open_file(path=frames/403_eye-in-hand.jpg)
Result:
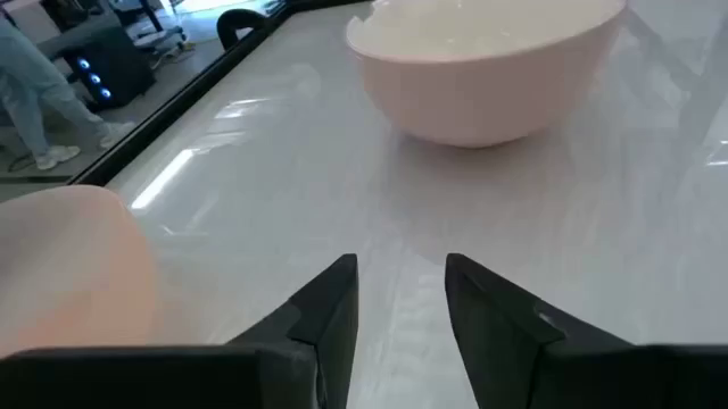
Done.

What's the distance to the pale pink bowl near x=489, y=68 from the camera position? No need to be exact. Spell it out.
twenty centimetres
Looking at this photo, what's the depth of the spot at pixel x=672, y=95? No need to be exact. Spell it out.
twenty-seven centimetres
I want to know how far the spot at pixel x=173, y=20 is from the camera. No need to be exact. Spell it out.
three hundred forty-six centimetres
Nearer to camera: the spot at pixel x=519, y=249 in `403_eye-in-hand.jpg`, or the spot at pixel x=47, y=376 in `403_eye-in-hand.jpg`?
the spot at pixel x=47, y=376 in `403_eye-in-hand.jpg`
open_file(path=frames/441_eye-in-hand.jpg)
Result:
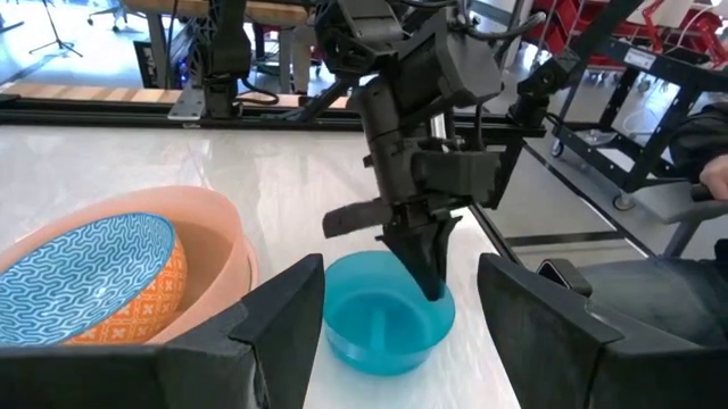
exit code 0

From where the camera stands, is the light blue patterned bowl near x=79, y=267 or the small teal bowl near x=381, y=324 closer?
the light blue patterned bowl
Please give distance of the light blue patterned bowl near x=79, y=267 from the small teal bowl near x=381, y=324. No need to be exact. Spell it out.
twenty-five centimetres
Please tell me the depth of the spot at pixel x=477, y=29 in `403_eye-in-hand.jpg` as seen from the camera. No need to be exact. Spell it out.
thirty-two centimetres
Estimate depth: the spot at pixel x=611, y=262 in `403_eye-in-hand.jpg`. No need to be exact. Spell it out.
eighteen centimetres
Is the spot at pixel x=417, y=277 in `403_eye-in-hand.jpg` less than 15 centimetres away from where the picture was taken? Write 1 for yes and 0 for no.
0
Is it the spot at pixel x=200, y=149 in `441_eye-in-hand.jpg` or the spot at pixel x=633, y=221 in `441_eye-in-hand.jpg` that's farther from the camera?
the spot at pixel x=633, y=221 in `441_eye-in-hand.jpg`
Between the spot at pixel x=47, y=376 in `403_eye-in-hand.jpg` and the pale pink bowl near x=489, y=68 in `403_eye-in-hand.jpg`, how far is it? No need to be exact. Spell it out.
twenty-one centimetres
